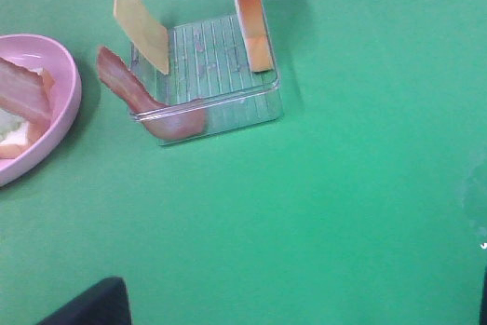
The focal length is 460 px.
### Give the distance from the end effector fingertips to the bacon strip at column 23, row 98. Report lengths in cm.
About 43.6cm straight-line.

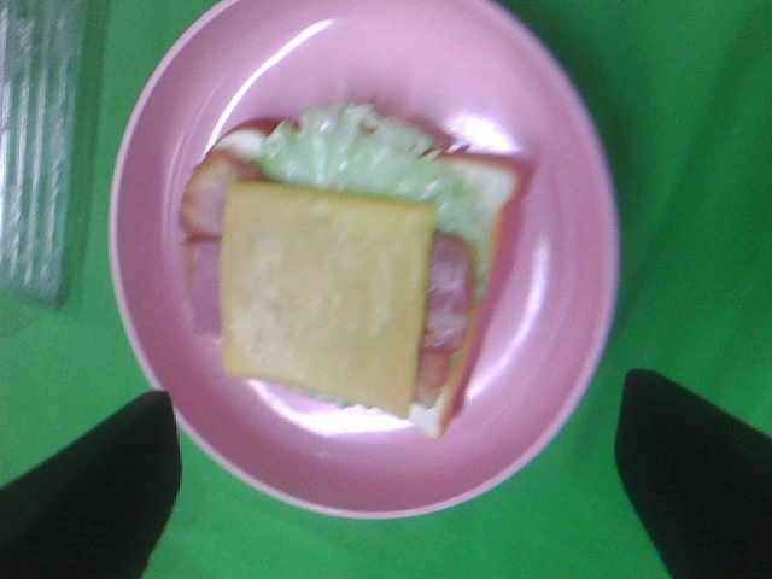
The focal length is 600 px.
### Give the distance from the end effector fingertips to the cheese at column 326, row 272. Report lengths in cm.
About 11.7cm straight-line.

